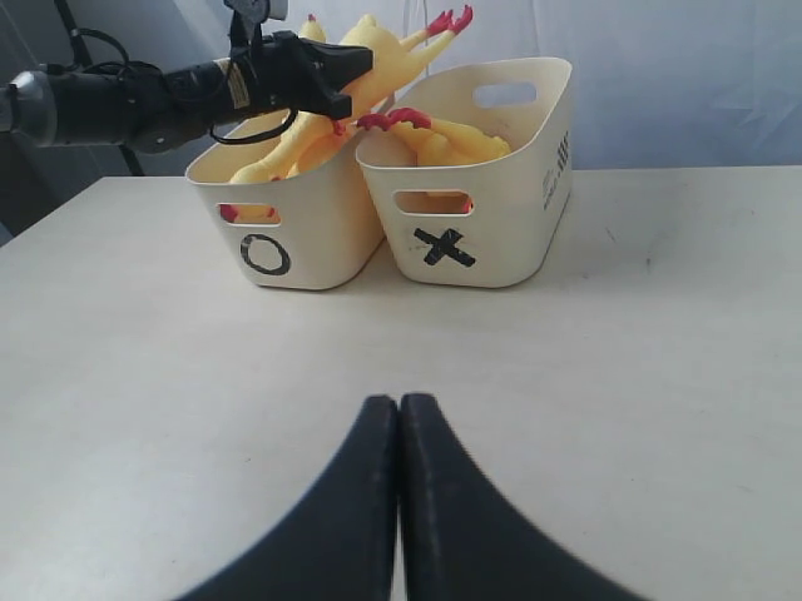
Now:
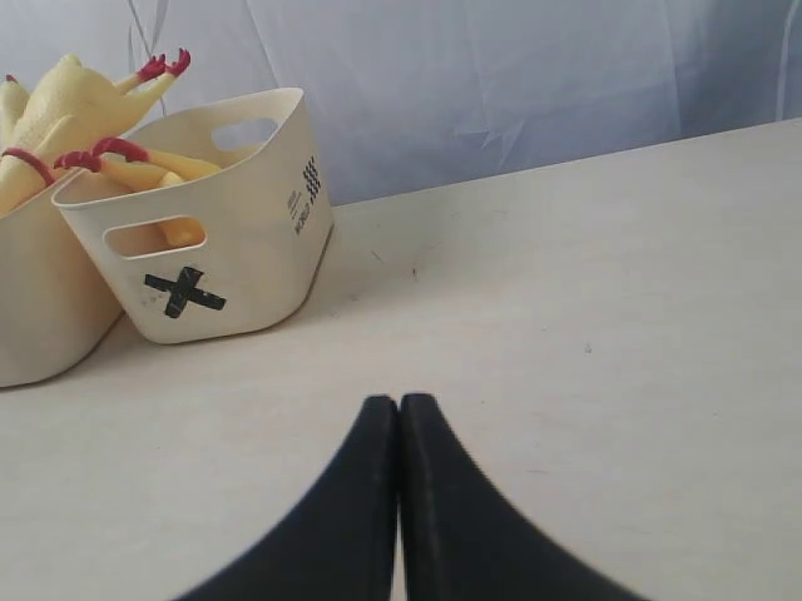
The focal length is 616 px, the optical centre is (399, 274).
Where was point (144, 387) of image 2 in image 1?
[401, 316]
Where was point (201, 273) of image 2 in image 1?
[460, 236]
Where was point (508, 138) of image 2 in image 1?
[771, 119]
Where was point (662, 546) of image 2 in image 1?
out of view
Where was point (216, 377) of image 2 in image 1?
[458, 322]
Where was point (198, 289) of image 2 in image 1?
[455, 248]
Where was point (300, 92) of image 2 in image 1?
[567, 66]
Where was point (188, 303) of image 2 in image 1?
[444, 256]
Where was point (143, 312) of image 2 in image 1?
[407, 255]
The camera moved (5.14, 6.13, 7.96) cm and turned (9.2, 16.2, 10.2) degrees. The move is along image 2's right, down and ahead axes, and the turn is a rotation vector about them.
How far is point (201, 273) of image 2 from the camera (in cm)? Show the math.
In image 1: (460, 236)
Lens distortion: small
Without the rotation = (460, 236) rotated by (-9.2, -16.2, -10.2) degrees = (286, 341)
Disparity in x = 286 - 201 = 85 px
Pixels from centre = 286 - 399 = -113 px
Depth = (focal length × move right - pixels from centre × move ahead) / disparity = (616 × 5.14 - (-113) × 7.96) / 85 = (3166.24 - (-899.48)) / 85 = 4065.72 / 85 = 47.8 cm
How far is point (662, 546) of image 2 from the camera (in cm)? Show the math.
In image 1: out of view, so can't triangulate
Depth by eye ≈ 28.6 cm
